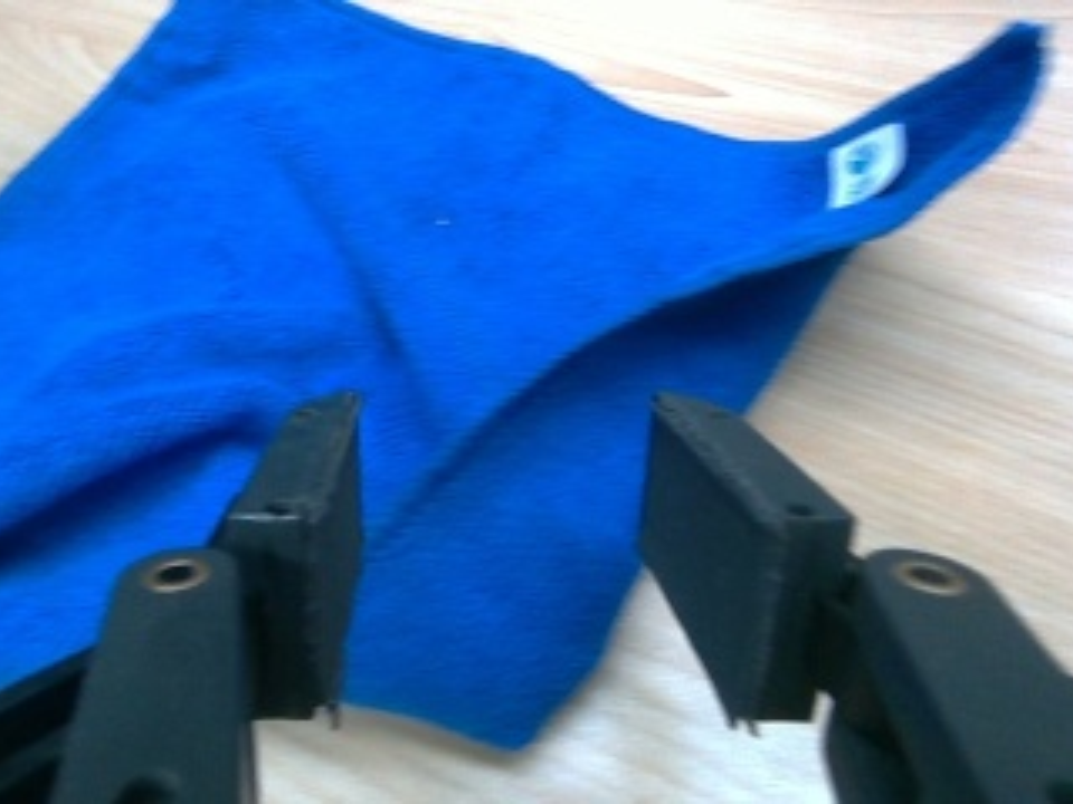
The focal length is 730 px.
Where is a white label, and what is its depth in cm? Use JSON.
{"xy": [863, 162], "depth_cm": 18.3}
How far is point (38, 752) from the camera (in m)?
0.061
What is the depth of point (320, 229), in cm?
21.1
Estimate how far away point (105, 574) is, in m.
0.159
